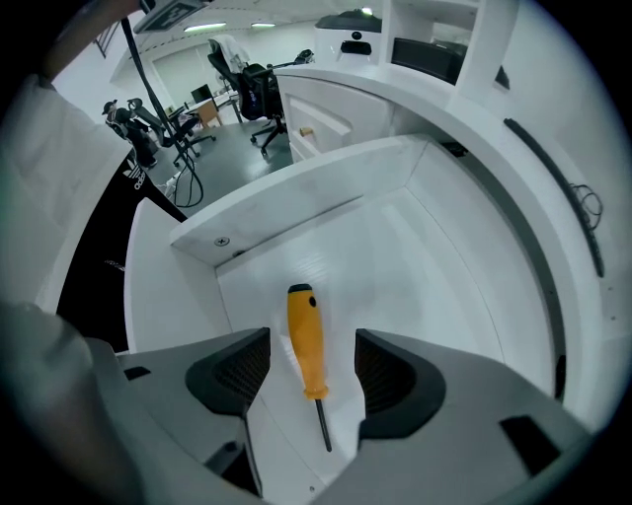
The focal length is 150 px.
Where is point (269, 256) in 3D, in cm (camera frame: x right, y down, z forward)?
(-4.3, 0.1, 14.1)

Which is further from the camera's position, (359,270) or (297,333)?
(359,270)

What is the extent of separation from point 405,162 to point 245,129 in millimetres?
2261

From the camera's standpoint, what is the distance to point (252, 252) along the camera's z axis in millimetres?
142

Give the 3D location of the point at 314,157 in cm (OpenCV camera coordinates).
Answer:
(0.1, -7.6, 10.1)

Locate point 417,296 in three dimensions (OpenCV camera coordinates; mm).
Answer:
(101, 39, 125)

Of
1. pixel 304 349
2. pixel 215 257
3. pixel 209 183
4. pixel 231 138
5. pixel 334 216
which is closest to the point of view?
pixel 304 349

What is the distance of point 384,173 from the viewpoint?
135 millimetres

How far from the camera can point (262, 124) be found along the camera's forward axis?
1471 millimetres

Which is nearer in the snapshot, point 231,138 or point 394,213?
point 394,213

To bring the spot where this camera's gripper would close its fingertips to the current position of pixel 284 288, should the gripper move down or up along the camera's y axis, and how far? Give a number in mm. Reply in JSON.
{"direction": "up", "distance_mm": 24}

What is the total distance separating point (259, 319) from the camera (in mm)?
123

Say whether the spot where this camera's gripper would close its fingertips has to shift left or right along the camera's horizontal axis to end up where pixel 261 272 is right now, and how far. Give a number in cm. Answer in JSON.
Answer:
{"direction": "left", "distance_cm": 4.3}

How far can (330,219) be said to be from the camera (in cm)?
15.1

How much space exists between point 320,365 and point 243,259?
11.7 cm

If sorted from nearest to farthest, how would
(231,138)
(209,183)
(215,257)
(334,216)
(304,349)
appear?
(304,349) < (215,257) < (334,216) < (209,183) < (231,138)

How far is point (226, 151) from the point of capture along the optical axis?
4.384 ft

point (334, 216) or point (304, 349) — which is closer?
point (304, 349)

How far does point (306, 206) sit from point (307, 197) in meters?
0.01

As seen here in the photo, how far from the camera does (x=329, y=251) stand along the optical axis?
5.57 inches

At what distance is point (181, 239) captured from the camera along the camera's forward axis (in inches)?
3.52

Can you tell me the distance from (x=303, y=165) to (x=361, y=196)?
84mm

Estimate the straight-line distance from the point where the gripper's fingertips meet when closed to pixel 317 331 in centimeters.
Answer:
1.1

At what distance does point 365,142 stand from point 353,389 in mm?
215

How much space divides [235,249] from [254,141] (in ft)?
6.00

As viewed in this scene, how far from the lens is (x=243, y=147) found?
1.32 m

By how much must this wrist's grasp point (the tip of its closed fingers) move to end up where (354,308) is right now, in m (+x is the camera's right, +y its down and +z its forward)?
(0.043, -0.007, 0.019)
